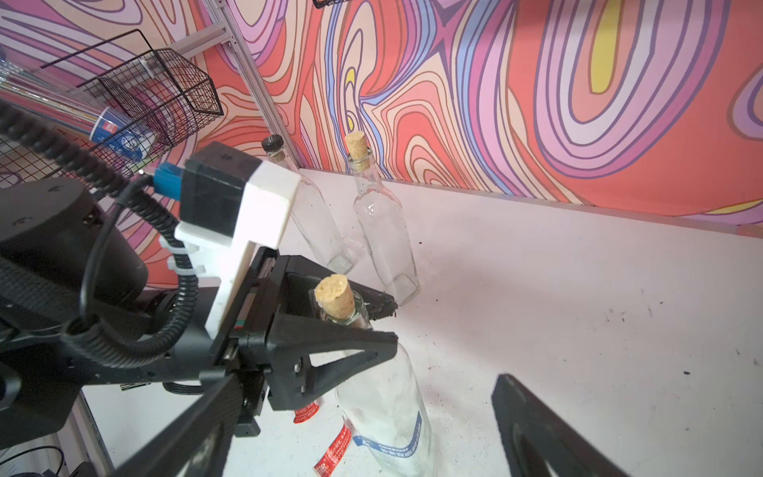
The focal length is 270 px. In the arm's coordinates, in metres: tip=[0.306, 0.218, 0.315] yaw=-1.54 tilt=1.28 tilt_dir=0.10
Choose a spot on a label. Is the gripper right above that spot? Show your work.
Label: pixel (387, 449)
Spot straight below the gripper: below the picture
Offset right in the picture ≈ -0.030 m
Offset up in the picture ≈ 0.016 m
Picture right, in the arm's axes = (cos(yaw), sin(yaw)) = (cos(-1.54), sin(-1.54)) = (0.031, -1.000)
Picture up, in the arm's axes = (-sin(yaw), cos(yaw)) = (1.000, 0.031)
Move = offset right × picture right + offset up × picture up = -0.030 × (0.031, -1.000) + 0.016 × (1.000, 0.031) = (0.015, 0.030) m
New position = tip + move = (0.306, 0.218) + (0.015, 0.030) = (0.321, 0.248) m
Distance to move = √(0.015² + 0.030²) = 0.034 m
Lined up (within 0.02 m)? 0.034 ≥ 0.02, so no
